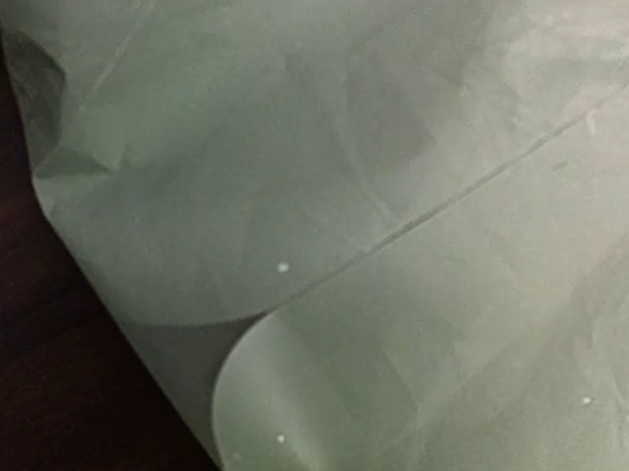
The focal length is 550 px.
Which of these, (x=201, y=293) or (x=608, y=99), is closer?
(x=201, y=293)

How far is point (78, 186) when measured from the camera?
0.307 feet

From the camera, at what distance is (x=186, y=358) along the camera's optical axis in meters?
0.09

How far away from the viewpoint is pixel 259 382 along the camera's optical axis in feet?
0.31

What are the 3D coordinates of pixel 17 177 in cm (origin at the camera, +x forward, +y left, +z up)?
(10.7, 6.4, 1.3)

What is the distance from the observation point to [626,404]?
0.371 ft

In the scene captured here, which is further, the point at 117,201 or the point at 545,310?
the point at 545,310

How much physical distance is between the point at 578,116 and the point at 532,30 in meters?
0.03

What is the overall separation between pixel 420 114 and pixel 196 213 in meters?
0.06

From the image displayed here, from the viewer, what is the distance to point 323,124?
0.382ft

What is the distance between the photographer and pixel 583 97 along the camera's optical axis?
0.426 feet

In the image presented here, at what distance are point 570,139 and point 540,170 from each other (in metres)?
0.01

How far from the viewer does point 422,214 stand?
0.12m

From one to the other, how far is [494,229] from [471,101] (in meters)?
0.03

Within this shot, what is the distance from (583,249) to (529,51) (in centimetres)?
5.1

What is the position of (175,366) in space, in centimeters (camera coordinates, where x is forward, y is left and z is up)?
(9.3, 2.4, -2.3)

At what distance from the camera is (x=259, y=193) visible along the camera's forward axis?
0.354ft

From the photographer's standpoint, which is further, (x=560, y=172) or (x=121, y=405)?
(x=560, y=172)

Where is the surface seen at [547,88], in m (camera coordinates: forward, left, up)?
(0.128, -0.059, 0.037)

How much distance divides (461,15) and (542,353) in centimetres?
8.2

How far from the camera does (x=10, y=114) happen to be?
11.0 centimetres
